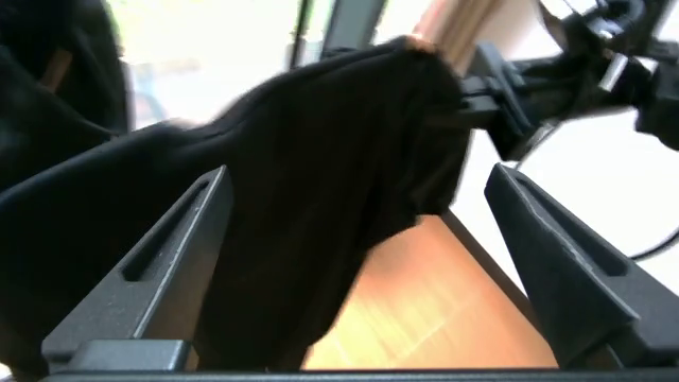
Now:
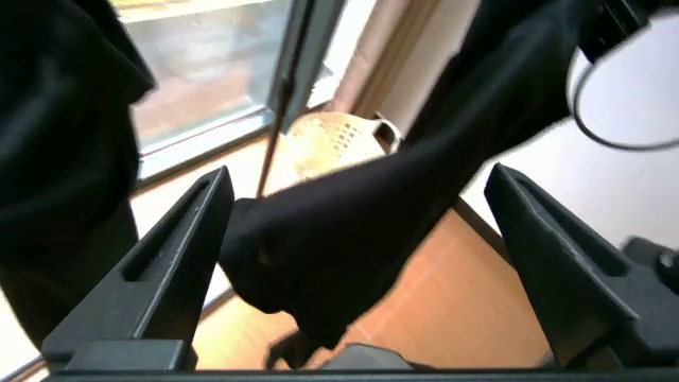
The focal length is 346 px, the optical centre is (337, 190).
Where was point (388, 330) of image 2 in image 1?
out of view
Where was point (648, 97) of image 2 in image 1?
out of view
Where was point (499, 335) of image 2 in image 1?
out of view
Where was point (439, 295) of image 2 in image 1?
[449, 350]
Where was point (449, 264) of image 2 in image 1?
[463, 317]
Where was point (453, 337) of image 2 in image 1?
out of view
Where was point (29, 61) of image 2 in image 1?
out of view
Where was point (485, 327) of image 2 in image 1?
out of view
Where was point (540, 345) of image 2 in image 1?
out of view
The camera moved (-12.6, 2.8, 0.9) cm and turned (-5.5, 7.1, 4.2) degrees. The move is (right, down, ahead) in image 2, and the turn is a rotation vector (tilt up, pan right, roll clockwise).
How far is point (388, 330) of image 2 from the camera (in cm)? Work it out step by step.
In image 1: out of view, so can't triangulate
Estimated depth ≈ 133.8 cm
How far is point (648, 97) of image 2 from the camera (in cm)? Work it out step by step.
In image 1: out of view, so can't triangulate
Estimated depth ≈ 106.0 cm
